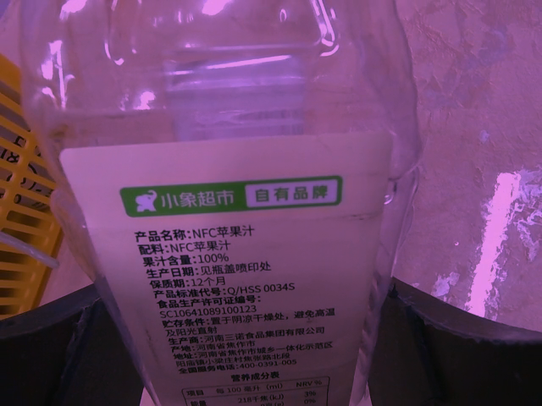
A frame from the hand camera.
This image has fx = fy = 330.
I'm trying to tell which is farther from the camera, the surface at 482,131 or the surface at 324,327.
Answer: surface at 482,131
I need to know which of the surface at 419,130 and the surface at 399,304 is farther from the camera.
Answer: surface at 419,130
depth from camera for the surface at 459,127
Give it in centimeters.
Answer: 23.6
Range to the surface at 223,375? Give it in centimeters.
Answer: 7.9
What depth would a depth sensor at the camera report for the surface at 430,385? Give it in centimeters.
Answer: 7.1
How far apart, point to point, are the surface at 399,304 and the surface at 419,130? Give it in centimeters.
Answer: 19.1
